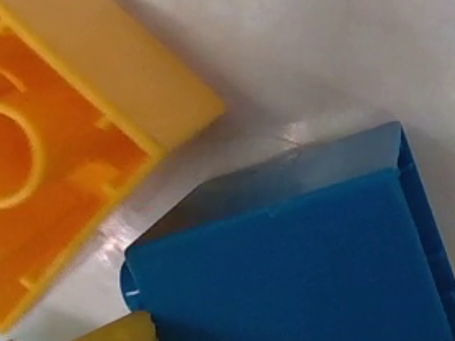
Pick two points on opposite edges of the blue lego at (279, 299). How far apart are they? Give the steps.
Actual size ≈ 4.1 cm
Endpoints: (158, 333), (445, 255)
Size in the image = √((445 - 158)² + (333 - 255)²) = 297 px
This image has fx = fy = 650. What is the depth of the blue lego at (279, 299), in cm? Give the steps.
Depth = focal length × actual size / size in the image = 650 × 4.1 / 297 = 9.0 cm
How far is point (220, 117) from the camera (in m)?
0.115
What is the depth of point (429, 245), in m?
0.090
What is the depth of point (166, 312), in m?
0.086
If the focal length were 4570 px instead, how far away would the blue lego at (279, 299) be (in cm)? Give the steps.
Depth = focal length × actual size / size in the image = 4570 × 4.1 / 297 = 63.1 cm
